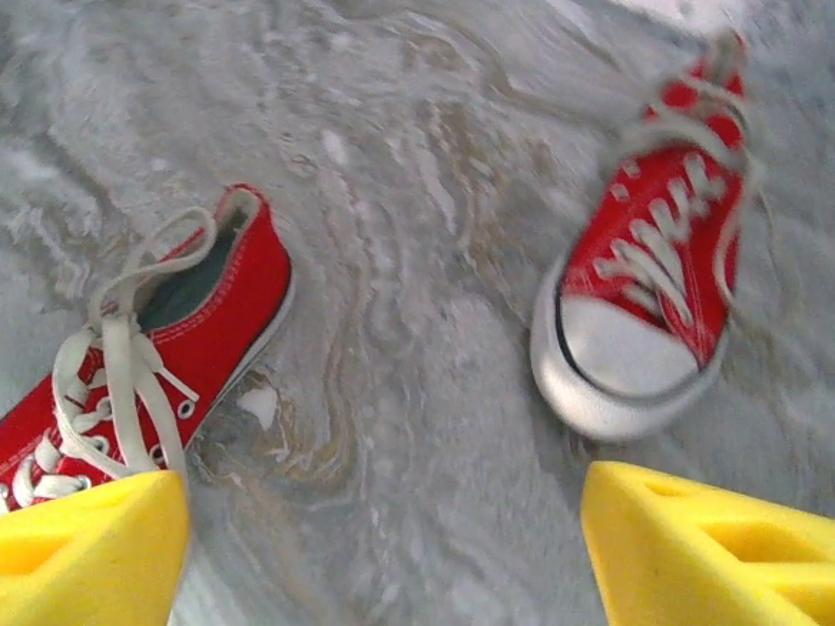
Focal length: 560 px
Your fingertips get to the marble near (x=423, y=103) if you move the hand three centimetres right, two centimetres up and thirty-four centimetres forward.
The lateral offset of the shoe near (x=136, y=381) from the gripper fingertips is nine centimetres left.
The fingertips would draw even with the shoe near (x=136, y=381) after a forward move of eleven centimetres.
